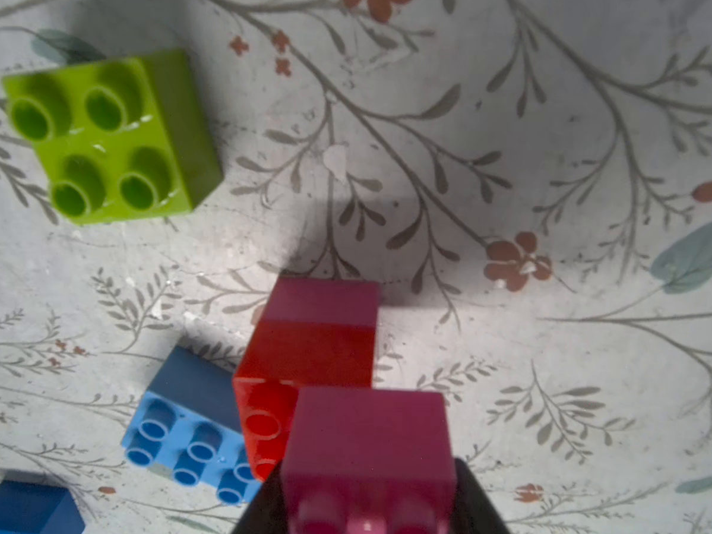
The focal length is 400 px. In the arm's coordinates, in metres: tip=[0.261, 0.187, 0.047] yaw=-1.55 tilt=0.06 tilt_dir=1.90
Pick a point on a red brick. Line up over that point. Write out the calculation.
Red brick: at (310, 359)
Going straight down, the gripper lands at: (378, 479)
Gap right in the picture ≈ -0.019 m
Gap up in the picture ≈ 0.021 m
Picture right, in the arm's axes = (cos(yaw), sin(yaw)) = (cos(-1.55), sin(-1.55)) = (0.021, -1.000)
Picture up, in the arm's axes = (-sin(yaw), cos(yaw)) = (1.000, 0.021)
Move = gap right × picture right + gap up × picture up = -0.019 × (0.021, -1.000) + 0.021 × (1.000, 0.021) = (0.021, 0.019) m
New position = tip + move = (0.261, 0.187) + (0.021, 0.019) = (0.282, 0.206) m
Distance to move = √(0.021² + 0.019²) = 0.028 m
Lined up to begin with (within 0.02 m)? 0.028 ≥ 0.02, so no
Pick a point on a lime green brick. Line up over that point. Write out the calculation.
Lime green brick: at (112, 138)
Going straight down, the gripper lands at: (378, 479)
Gap right in the picture ≈ -0.059 m
Gap up in the picture ≈ 0.069 m
Picture right, in the arm's axes = (cos(yaw), sin(yaw)) = (cos(-1.55), sin(-1.55)) = (0.021, -1.000)
Picture up, in the arm's axes = (-sin(yaw), cos(yaw)) = (1.000, 0.021)
Move = gap right × picture right + gap up × picture up = -0.059 × (0.021, -1.000) + 0.069 × (1.000, 0.021) = (0.068, 0.060) m
New position = tip + move = (0.261, 0.187) + (0.068, 0.060) = (0.329, 0.247) m
Distance to move = √(0.068² + 0.060²) = 0.091 m
Lined up to begin with (within 0.02 m)? 0.091 ≥ 0.02, so no
